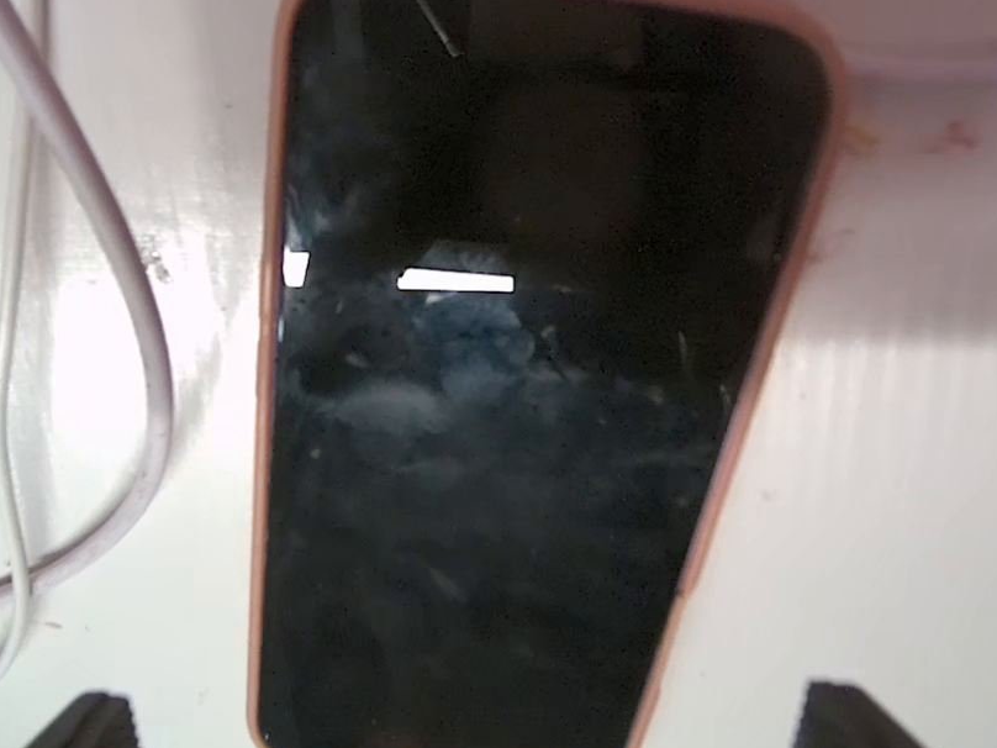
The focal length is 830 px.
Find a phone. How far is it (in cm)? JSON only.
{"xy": [548, 135], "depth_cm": 11.1}
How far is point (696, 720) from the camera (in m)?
0.165
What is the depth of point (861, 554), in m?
0.147
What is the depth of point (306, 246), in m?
0.122
